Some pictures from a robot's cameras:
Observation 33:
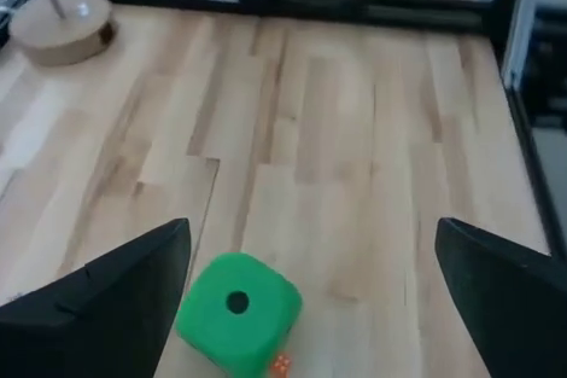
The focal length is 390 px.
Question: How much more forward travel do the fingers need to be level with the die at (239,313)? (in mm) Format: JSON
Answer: {"answer_mm": 136}

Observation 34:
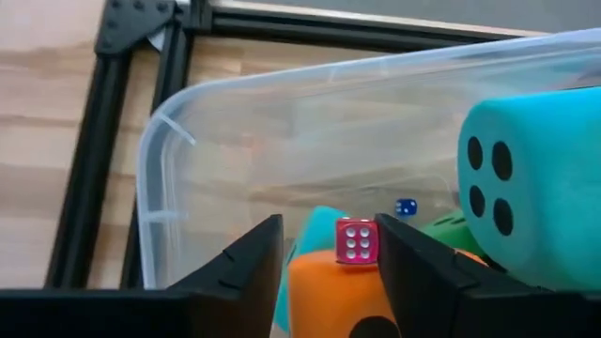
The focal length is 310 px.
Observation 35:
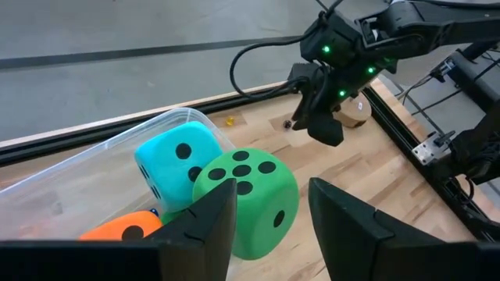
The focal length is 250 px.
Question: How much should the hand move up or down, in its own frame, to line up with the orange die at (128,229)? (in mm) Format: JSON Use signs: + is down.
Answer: {"down_mm": 90}

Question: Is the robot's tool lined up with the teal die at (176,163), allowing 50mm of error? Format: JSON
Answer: {"answer": false}

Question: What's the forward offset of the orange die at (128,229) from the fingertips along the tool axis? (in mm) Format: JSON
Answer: {"answer_mm": 83}

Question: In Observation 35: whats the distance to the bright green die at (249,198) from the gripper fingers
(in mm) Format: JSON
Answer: {"answer_mm": 101}

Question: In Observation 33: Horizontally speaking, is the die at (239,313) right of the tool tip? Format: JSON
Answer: {"answer": false}

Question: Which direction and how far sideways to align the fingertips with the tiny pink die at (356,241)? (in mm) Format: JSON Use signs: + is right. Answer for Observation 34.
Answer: {"right_mm": 8}

